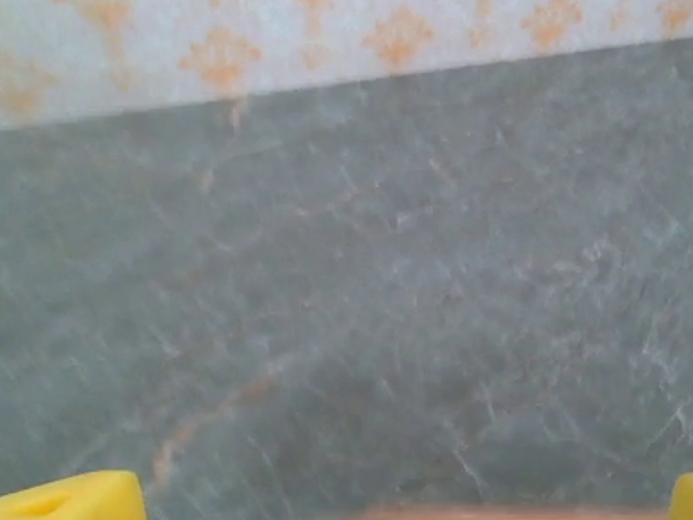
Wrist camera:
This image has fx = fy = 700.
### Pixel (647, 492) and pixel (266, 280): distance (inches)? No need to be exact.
10 inches

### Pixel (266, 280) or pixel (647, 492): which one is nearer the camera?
pixel (647, 492)

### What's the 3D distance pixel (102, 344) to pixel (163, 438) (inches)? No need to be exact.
3 inches

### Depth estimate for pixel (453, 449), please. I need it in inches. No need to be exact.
15 inches

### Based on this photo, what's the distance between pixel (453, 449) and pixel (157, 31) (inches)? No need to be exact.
13 inches

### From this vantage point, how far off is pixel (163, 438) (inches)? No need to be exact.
15 inches

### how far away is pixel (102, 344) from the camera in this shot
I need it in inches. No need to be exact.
16 inches

